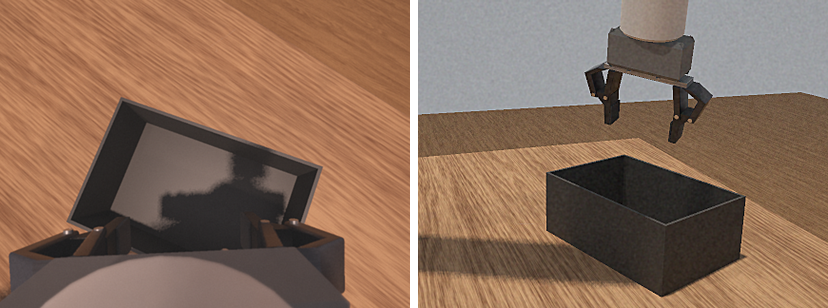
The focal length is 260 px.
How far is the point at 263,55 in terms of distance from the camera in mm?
345

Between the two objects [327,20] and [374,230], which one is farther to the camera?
[327,20]

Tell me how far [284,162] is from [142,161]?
0.579 ft

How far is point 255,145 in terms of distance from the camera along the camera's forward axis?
0.800 ft

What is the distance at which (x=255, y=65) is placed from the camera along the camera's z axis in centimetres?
34.3

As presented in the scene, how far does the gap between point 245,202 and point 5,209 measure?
318 mm

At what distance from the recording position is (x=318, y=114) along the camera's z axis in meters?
0.324

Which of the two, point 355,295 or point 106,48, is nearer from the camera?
point 355,295

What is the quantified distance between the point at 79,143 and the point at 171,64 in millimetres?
166

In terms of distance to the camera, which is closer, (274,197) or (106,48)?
(274,197)

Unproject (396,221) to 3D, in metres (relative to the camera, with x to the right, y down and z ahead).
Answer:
(0.218, 0.077, 0.293)

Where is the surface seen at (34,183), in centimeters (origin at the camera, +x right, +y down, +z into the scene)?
(-22.9, 4.0, 34.6)

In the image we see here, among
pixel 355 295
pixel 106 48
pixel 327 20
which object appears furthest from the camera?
pixel 327 20

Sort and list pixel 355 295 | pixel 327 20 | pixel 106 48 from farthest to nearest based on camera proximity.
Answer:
1. pixel 327 20
2. pixel 106 48
3. pixel 355 295

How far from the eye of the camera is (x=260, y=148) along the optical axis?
0.801 feet

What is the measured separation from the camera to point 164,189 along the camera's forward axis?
0.324 m

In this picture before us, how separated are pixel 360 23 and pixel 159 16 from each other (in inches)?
46.17

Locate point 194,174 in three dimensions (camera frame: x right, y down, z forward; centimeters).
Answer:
(-1.3, 2.6, 32.3)

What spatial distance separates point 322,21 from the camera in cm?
119.0

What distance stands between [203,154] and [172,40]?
16.9 centimetres

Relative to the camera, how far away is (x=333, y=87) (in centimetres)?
32.7

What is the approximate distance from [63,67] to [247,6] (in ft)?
3.677

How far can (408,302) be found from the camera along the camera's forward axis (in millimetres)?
278
